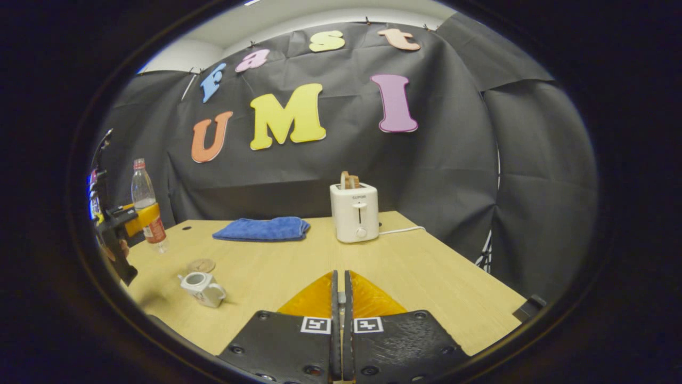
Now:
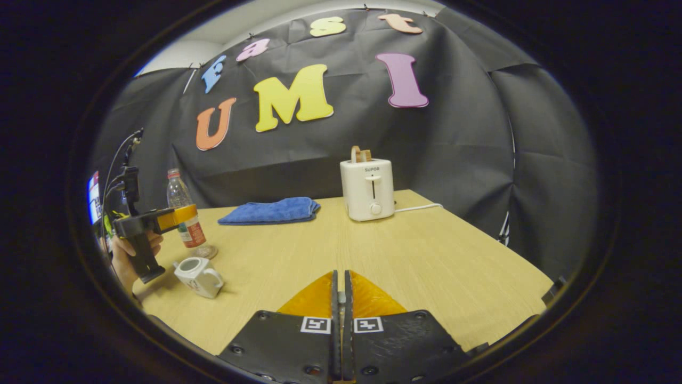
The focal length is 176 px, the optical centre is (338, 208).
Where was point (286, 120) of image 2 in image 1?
[280, 141]
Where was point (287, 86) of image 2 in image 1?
[283, 105]
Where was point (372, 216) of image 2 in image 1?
[357, 239]
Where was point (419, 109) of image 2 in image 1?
[408, 133]
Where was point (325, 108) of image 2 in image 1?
[318, 130]
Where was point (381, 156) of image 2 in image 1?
[368, 180]
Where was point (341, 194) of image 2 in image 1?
[330, 215]
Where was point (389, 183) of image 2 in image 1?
[375, 209]
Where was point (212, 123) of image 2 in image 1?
[208, 135]
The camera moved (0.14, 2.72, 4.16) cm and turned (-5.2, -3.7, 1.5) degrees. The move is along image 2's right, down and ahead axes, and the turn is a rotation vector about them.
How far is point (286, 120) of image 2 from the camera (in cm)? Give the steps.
In image 1: (280, 141)
Lens distortion: too large to triangulate
Estimated depth ≈ 65.6 cm
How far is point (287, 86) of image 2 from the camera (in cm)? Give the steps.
In image 1: (283, 105)
Lens distortion: too large to triangulate
Estimated depth ≈ 59.1 cm
